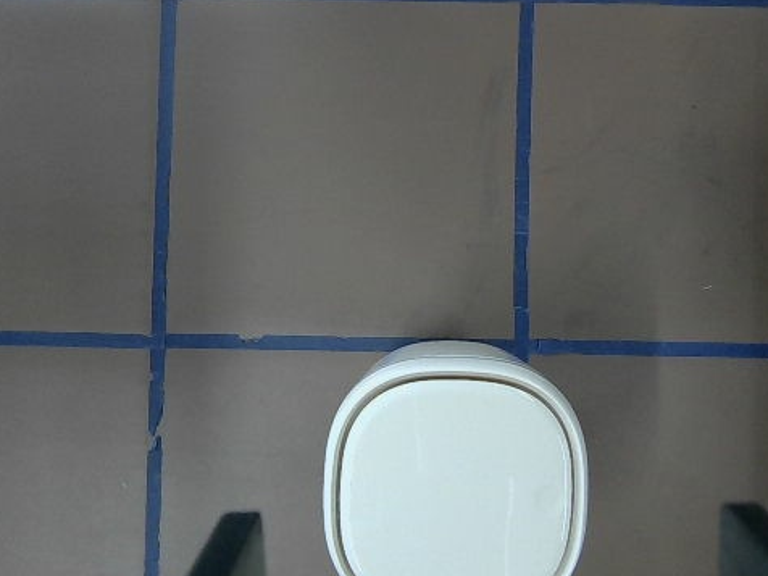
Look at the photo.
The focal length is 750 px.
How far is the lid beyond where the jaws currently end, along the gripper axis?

208 mm

